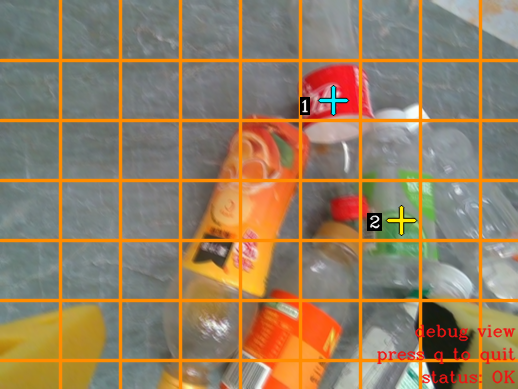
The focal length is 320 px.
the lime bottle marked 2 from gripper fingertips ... 19.7 centimeters.
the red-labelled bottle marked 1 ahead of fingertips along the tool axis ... 19.6 centimeters.
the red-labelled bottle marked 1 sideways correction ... 6.0 centimeters right.
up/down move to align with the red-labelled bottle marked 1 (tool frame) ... 2.9 centimeters up.
